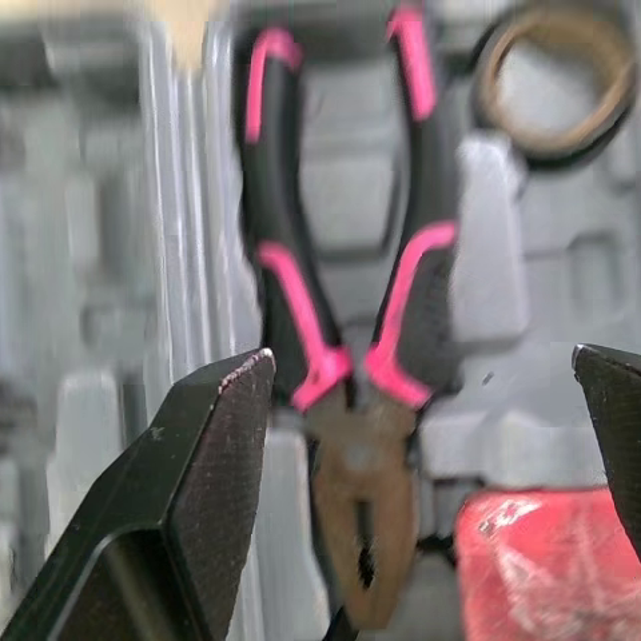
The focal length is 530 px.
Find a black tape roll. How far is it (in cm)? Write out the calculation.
Pixel: (576, 32)
Opposite edges: (476, 85), (636, 85)
Size in pixels = 636 - 476 = 160 px
Real size ~ 4.3 cm
Distance from the camera = focal length * real size / size in pixels = 530 * 4.3 / 160 = 14.2 cm
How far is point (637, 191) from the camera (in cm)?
13.8
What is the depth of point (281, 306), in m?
0.14
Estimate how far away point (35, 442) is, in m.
0.14
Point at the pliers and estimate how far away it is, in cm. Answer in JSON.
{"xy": [362, 481], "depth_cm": 13.4}
